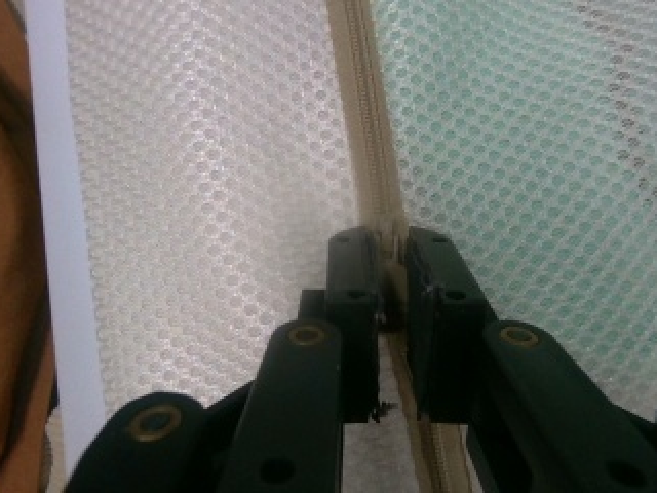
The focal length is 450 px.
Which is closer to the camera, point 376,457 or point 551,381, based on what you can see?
point 551,381

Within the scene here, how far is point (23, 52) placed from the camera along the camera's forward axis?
206 millimetres

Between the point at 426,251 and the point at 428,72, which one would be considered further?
the point at 428,72

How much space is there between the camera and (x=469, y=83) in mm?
130

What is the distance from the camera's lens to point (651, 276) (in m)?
0.12

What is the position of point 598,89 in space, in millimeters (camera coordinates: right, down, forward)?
(79, -46, 127)

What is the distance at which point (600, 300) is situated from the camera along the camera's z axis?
0.11 metres

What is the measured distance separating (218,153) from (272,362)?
8.6cm

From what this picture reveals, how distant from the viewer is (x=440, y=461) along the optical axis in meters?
0.09

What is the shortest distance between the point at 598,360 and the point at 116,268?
0.13m

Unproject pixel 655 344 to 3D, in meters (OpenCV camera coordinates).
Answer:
(0.082, 0.024, 0.108)

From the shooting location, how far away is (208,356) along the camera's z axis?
0.375 ft

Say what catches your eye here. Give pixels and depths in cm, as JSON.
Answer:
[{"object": "zipper tape", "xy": [366, 124], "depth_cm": 11.2}]

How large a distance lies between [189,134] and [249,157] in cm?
2.1

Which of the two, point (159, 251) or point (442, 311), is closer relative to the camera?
point (442, 311)

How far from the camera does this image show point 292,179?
119 mm

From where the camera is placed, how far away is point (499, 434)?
69 millimetres

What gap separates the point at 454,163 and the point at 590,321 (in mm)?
55
